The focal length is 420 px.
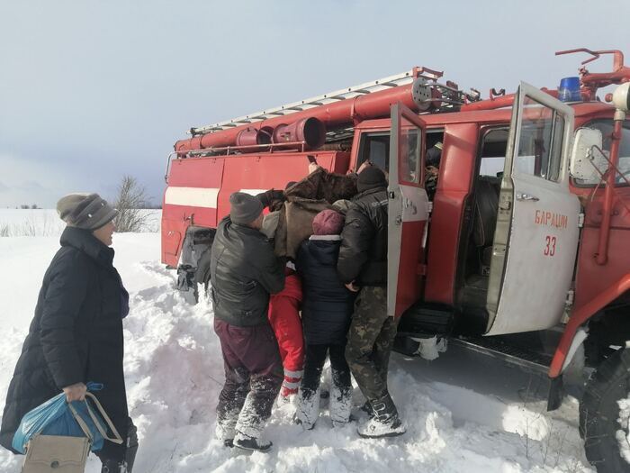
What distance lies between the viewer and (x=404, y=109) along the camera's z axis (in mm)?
2984

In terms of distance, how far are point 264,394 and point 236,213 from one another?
1.26 m

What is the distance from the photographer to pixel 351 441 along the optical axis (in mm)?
2984

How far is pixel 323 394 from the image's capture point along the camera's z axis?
361 centimetres

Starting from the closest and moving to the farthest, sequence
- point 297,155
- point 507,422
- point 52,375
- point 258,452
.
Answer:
1. point 52,375
2. point 258,452
3. point 507,422
4. point 297,155

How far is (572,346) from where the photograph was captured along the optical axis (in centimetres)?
266

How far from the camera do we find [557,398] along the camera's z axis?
2723 millimetres

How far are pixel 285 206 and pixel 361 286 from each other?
2.79 feet

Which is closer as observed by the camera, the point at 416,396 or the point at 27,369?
the point at 27,369

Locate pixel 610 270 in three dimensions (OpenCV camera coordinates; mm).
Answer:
(1956, 226, 2777)

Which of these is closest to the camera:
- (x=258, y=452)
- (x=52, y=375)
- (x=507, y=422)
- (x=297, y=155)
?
(x=52, y=375)

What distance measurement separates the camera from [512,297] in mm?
2672

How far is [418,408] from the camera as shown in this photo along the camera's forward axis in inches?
130

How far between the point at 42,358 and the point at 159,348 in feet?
5.87

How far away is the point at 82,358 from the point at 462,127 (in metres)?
3.06

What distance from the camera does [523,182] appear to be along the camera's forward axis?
8.71 ft

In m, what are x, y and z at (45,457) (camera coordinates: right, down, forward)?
(-1.24, 1.02, 1.94)

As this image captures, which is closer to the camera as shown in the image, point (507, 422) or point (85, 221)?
point (85, 221)

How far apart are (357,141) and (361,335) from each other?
1.92 metres

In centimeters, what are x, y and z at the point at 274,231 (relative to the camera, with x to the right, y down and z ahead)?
(-30, -3, 314)

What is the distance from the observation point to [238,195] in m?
2.86

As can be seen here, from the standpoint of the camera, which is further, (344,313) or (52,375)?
(344,313)

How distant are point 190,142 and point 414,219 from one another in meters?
5.02
